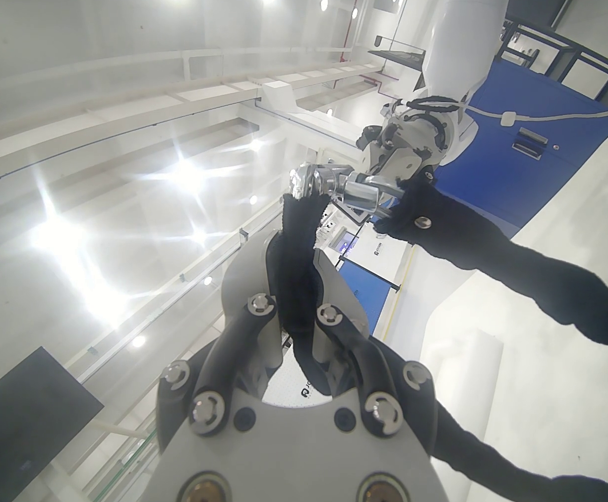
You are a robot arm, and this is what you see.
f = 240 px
Prompt: Is the silver lock cylinder at (359, 190) at a shallower depth than the spot at pixel (325, 8)? Answer yes or no.
Response: Yes

Prompt: Distance of the spot at pixel (413, 286) from the lens (cm)?
Response: About 361 cm

Prompt: Distance from the silver lock cylinder at (359, 190) to the spot at pixel (285, 263) (cm)?
Response: About 5 cm

Prompt: For this image, is the camera closer to the spot at pixel (341, 94) or not, when compared with the spot at pixel (516, 138)? Answer yes or no.
Response: No

Prompt: How far does the camera sit from the spot at pixel (75, 462) (cm)?
Response: About 289 cm

